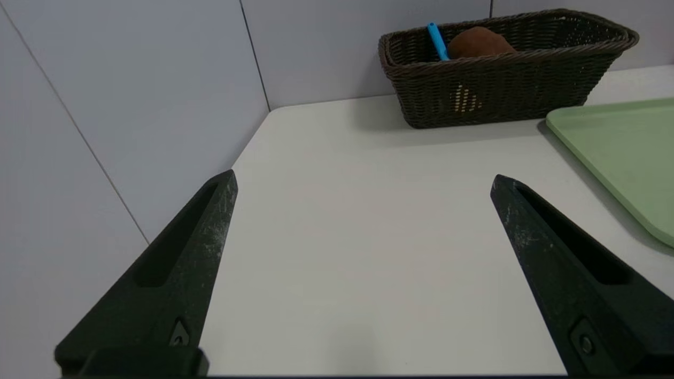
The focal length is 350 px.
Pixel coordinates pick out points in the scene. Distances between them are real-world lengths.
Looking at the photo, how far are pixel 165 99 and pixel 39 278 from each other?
0.698 feet

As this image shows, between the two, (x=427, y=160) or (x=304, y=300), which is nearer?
(x=304, y=300)

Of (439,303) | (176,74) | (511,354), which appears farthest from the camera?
(176,74)

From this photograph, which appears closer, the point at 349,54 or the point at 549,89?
the point at 549,89

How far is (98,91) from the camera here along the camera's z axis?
0.29 m

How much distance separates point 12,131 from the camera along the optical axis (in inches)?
8.76

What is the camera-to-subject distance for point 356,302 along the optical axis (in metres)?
0.27

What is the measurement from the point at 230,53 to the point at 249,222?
0.981 feet

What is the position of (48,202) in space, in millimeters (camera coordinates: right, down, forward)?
(-206, 10, 243)

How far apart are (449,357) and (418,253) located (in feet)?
0.31

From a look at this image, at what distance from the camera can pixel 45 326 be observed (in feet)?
0.78

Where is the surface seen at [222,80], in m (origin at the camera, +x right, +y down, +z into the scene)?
(-0.167, -0.159, 0.501)

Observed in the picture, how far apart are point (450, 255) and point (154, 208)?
11.50 inches

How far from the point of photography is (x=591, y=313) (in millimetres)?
74

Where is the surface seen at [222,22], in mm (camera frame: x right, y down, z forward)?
(-170, -247, 508)

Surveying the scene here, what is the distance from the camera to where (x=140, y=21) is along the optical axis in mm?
342

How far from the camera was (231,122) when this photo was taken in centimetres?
52.6

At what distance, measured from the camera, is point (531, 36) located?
0.54 metres

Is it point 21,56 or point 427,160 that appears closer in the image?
point 21,56

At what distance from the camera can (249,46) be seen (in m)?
0.60

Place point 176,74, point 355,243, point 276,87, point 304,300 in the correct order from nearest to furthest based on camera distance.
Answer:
point 304,300, point 355,243, point 176,74, point 276,87

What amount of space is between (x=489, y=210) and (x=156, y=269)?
312 millimetres

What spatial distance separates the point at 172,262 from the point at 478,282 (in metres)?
0.24
